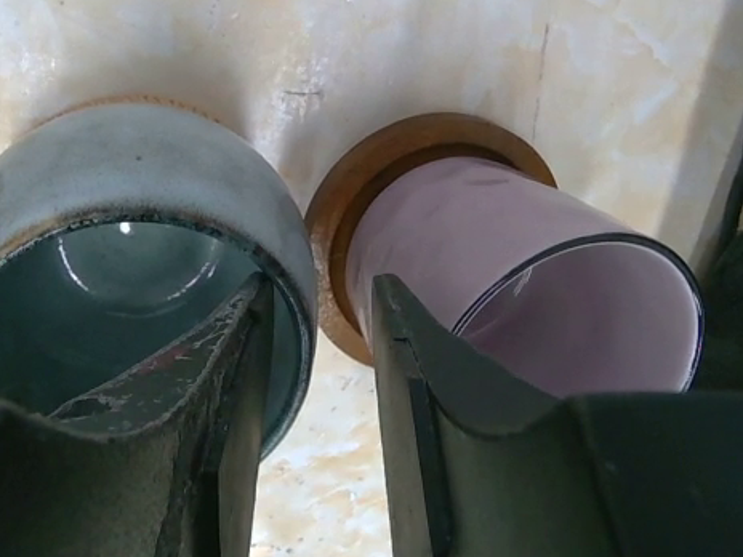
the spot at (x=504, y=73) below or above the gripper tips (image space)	above
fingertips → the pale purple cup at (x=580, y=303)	11.8 cm
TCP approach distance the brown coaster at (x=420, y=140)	8.1 cm
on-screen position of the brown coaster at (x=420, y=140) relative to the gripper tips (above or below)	above
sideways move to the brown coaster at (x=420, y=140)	3.3 cm to the right
